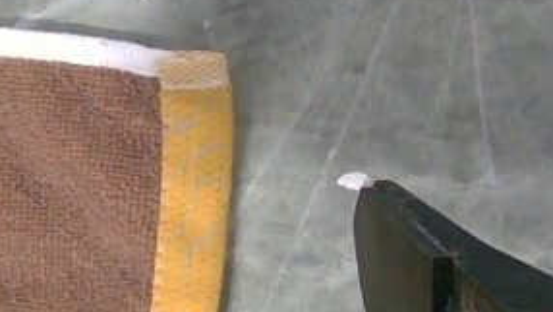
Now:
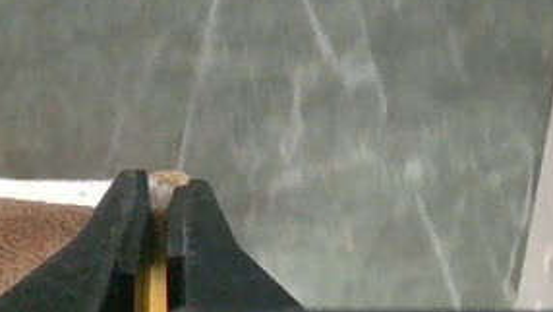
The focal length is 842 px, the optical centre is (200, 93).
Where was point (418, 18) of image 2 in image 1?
out of view
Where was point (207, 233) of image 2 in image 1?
on the gripper
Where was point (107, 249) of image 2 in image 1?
on the gripper
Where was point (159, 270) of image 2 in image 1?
on the gripper
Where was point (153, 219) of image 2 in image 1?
on the gripper
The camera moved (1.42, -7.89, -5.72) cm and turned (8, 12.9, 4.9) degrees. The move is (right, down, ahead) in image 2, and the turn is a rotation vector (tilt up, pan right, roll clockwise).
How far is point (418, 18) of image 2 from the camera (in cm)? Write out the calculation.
Match in image 1: out of view, so can't triangulate
Depth by eye: about 22.6 cm
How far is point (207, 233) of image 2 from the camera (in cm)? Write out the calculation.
Match in image 1: it moves with the camera, so can't triangulate
Depth by eye: about 10.9 cm
